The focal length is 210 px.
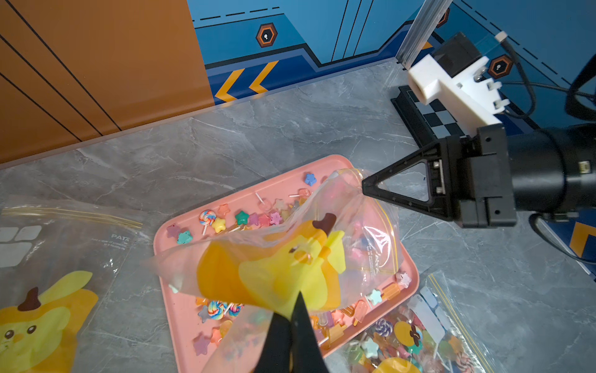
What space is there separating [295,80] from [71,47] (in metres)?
0.42

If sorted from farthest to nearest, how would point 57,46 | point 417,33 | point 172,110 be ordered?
point 417,33, point 172,110, point 57,46

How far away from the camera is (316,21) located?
447 mm

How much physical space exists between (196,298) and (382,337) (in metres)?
0.27

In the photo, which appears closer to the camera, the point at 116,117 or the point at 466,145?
the point at 466,145

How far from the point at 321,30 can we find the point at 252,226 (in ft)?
1.41

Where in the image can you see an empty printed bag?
(48, 274)

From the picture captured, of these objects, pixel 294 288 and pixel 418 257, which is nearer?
pixel 294 288

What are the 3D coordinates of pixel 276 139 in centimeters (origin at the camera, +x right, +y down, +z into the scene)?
(-3.3, -8.8, 45.1)

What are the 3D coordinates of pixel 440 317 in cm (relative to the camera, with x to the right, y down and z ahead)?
(22.7, 19.2, 31.8)

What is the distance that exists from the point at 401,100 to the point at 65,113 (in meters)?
0.69

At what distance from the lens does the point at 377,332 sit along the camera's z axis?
30.1 centimetres

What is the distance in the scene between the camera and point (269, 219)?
36.6cm

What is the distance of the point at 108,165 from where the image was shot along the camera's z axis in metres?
0.39

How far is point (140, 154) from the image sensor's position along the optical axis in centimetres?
40.3

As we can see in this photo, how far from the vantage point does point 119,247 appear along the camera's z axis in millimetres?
329

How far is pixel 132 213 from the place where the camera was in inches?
13.95

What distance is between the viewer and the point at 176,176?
0.39 m
